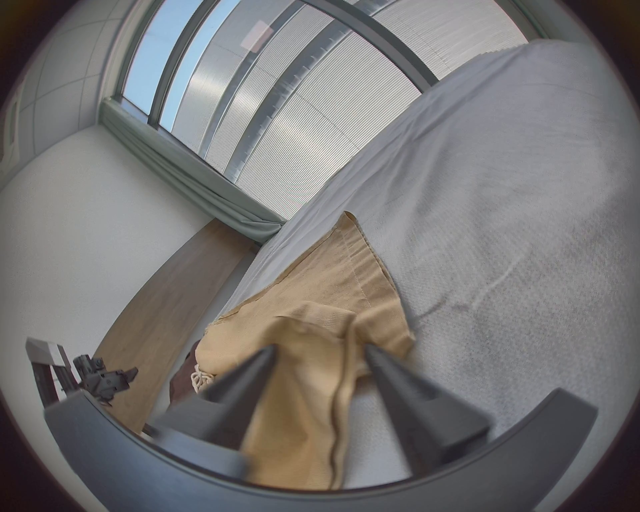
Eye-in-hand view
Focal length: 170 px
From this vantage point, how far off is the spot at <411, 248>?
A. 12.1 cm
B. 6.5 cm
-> A.
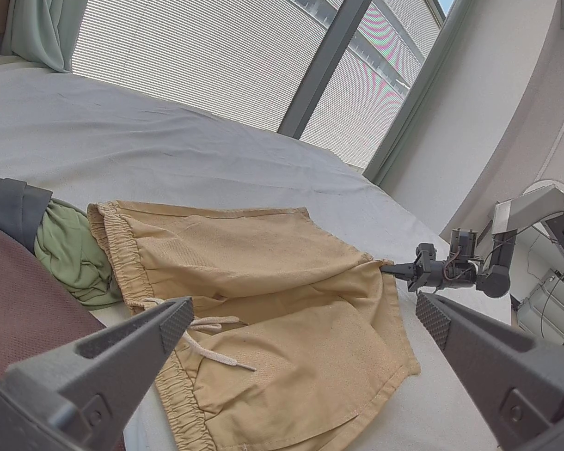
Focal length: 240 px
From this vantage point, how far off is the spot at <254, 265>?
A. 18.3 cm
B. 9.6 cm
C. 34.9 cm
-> C.
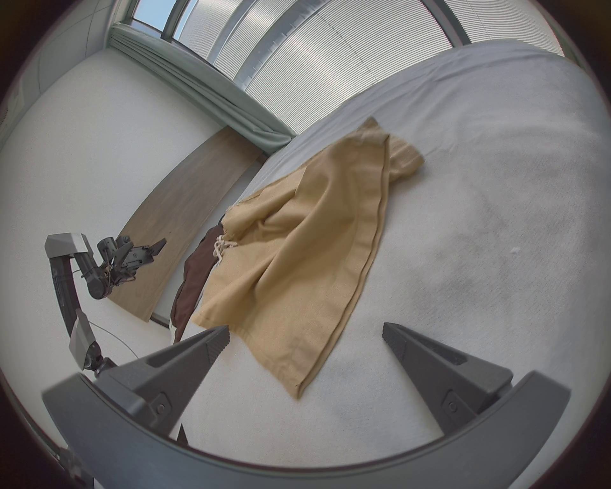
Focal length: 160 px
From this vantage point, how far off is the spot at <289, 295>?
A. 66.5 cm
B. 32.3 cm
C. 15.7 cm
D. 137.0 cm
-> C.
